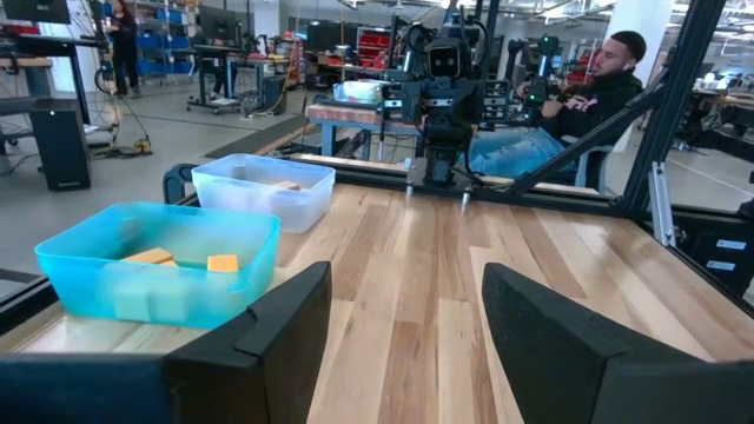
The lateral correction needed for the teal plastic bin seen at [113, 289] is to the left.
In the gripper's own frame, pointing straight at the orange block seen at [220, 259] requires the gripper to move down.
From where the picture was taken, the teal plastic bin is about 32.4 centimeters away.
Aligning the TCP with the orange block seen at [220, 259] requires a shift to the left.
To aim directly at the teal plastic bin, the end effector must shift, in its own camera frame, down.
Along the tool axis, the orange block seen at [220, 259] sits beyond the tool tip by 26.2 centimeters.
